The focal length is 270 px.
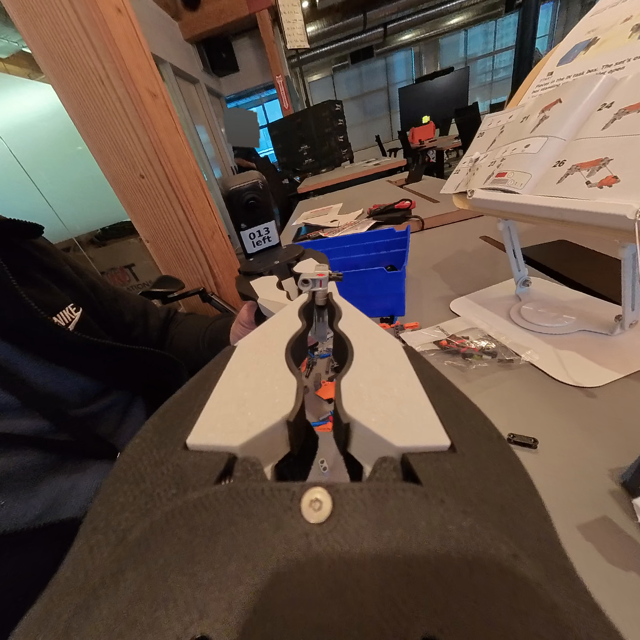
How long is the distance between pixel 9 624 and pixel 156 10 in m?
5.357

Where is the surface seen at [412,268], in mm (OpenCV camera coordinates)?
(215, -119, 624)

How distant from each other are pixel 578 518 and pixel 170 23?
5722mm

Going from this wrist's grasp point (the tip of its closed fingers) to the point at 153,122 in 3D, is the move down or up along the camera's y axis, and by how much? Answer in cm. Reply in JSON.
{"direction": "up", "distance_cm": 44.6}

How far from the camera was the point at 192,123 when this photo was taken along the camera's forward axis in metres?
3.703

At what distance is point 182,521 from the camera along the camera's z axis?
0.047 meters

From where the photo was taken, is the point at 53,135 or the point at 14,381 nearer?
the point at 14,381

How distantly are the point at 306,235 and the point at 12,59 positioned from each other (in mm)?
3972

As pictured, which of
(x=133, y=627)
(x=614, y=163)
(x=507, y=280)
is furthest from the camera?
(x=507, y=280)

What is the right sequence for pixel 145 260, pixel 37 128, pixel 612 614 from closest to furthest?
pixel 612 614 → pixel 37 128 → pixel 145 260

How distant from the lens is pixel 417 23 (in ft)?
16.133

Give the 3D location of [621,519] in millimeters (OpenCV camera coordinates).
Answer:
(222, 147, 197)

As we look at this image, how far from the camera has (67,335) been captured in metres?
0.280

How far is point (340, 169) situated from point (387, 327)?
7.560 feet

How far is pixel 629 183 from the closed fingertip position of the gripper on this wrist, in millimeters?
294

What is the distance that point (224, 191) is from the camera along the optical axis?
0.824ft

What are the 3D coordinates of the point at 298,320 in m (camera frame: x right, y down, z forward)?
(-0.009, 0.000, 0.108)

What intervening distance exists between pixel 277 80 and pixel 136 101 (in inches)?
190.62

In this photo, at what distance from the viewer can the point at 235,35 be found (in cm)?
462.8

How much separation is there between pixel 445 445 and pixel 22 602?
34.1cm

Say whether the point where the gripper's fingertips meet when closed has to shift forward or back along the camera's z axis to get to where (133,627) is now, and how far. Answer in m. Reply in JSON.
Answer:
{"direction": "back", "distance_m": 0.116}

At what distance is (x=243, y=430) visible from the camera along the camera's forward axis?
0.067 m

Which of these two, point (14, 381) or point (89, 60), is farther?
point (89, 60)

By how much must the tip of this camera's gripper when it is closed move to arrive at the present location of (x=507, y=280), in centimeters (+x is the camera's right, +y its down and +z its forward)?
(33.6, -5.7, 32.9)

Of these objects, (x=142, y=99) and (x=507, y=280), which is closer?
(x=507, y=280)

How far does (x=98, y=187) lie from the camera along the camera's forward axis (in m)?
1.986

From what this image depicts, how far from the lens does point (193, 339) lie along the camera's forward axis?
0.404 metres
